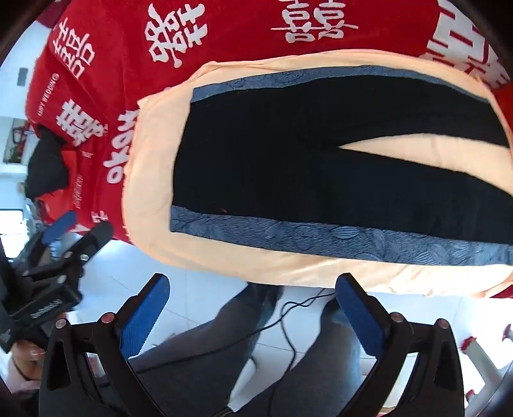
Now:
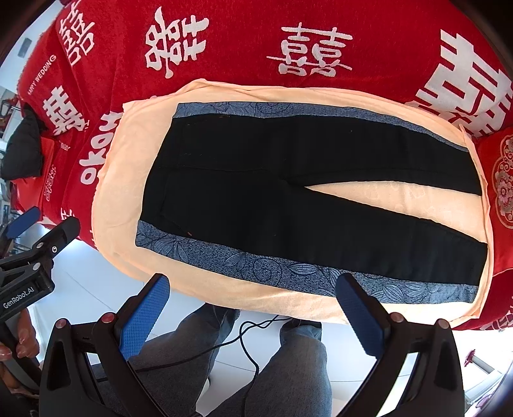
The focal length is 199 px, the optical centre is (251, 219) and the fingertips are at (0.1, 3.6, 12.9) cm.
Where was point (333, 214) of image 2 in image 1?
[368, 171]
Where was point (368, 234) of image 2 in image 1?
[407, 190]
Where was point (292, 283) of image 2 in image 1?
[335, 250]
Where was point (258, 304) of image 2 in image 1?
[302, 277]
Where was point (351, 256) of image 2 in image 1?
[394, 215]
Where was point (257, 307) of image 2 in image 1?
[302, 280]
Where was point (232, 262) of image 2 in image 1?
[271, 234]
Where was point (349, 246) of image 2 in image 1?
[389, 203]
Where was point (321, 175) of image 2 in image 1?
[350, 134]
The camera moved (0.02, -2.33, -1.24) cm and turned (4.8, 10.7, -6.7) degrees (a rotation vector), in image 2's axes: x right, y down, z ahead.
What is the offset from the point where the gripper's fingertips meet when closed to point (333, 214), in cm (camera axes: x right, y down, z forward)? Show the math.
Same point in image 1: (368, 171)
Lens distortion: too large to triangulate
Depth by eye ≈ 30.8 cm
Right of the camera ≈ 13.5 cm
Down from the camera ≈ -0.8 cm
From the fingertips = (right, down, depth) − fingertips = (13.5, -0.8, 30.8) − (0.1, 3.6, 12.9) = (13.4, -4.4, 17.9) cm
Would closing now pinch that exact spot? no
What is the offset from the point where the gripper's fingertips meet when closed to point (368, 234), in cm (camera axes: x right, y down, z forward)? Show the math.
Same point in image 1: (407, 190)
Lens distortion: too large to triangulate
Depth by eye ≈ 28.9 cm
Right of the camera ≈ 19.6 cm
Down from the camera ≈ 2.7 cm
From the fingertips = (right, down, depth) − fingertips = (19.6, 2.7, 28.9) − (0.1, 3.6, 12.9) = (19.5, -0.9, 16.0) cm
Would closing now pinch that exact spot? no
